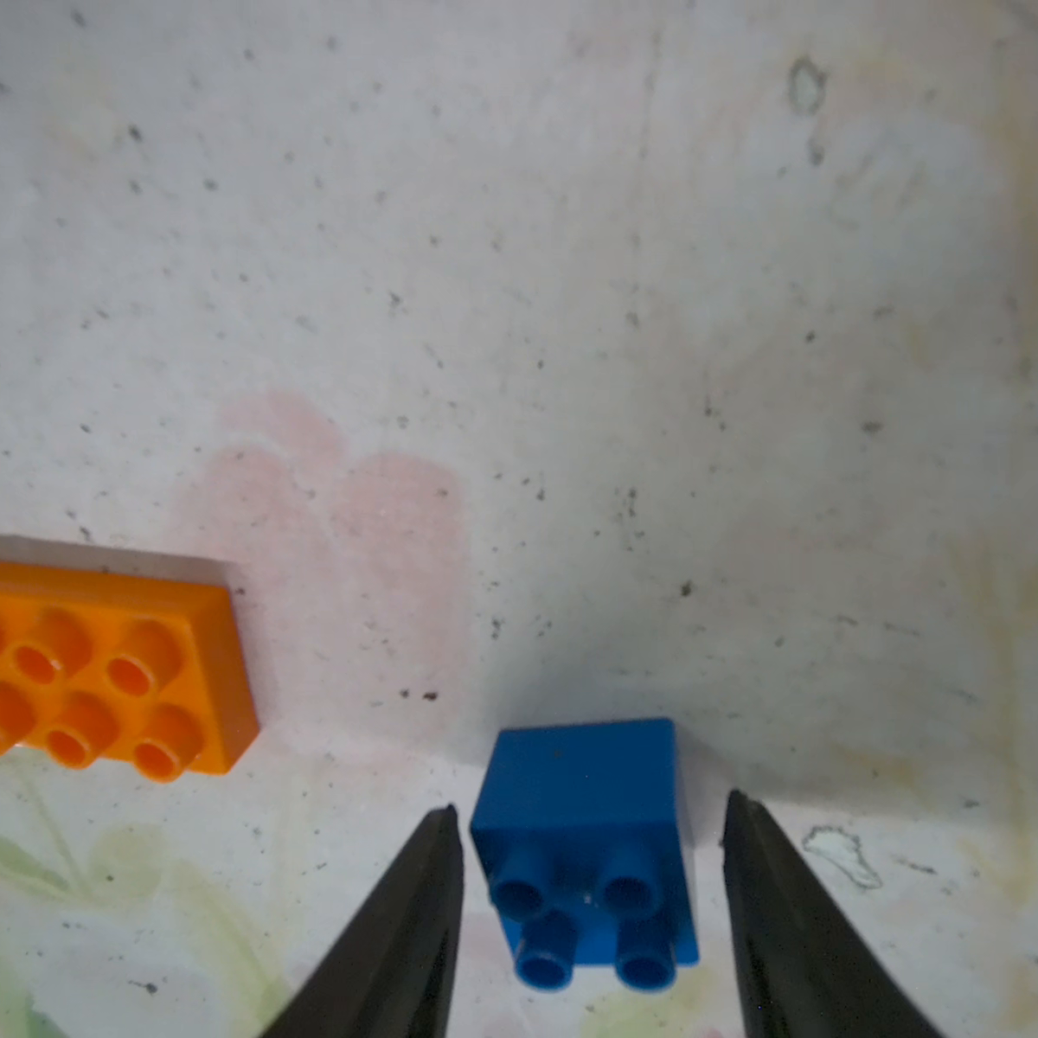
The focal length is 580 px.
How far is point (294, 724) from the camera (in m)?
0.111
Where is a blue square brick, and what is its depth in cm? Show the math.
Pixel: (584, 845)
Endpoints: (484, 871), (681, 849)
Span in pixels = sqrt((681 - 484)^2 + (871 - 849)^2) = 198 px
True span ≈ 2.9 cm
Distance = focal length * true span / span in pixels = 580 * 2.9 / 198 = 8.5 cm
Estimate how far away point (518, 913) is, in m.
0.084
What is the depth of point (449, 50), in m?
0.068
